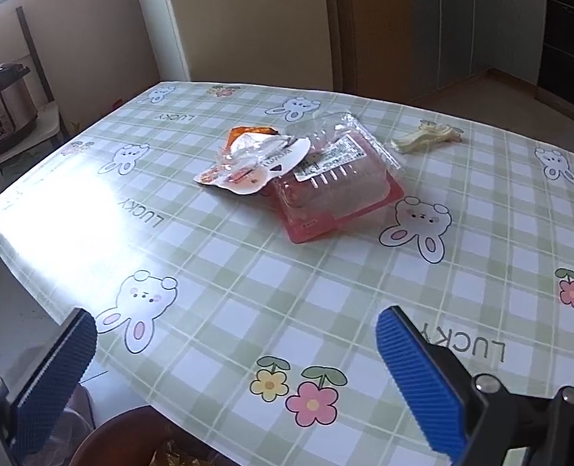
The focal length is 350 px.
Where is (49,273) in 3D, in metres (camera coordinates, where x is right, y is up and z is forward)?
(-0.303, -0.057, 0.375)

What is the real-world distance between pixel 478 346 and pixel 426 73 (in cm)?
151.1

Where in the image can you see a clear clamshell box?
(336,195)

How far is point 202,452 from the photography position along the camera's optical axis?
38.3cm

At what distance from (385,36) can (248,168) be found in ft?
3.14

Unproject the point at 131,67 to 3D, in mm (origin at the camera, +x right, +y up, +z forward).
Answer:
(-632, 694, 1239)

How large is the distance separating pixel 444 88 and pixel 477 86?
277 mm

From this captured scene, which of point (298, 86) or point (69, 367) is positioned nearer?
point (69, 367)

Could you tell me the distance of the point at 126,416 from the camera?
0.34 meters

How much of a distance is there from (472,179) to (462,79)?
5.314ft

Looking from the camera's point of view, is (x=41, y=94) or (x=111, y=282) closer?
(x=111, y=282)

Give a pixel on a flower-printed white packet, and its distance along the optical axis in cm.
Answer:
(248,177), 38.0 cm

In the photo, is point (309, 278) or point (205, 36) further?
point (205, 36)

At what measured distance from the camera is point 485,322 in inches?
11.36

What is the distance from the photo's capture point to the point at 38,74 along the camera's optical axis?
3.286 ft

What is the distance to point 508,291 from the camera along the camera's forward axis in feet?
1.01

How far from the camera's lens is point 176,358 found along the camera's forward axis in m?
0.29

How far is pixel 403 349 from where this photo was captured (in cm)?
9.9

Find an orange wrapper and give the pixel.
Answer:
[244, 129]

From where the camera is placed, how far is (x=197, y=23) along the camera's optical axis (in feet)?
2.42
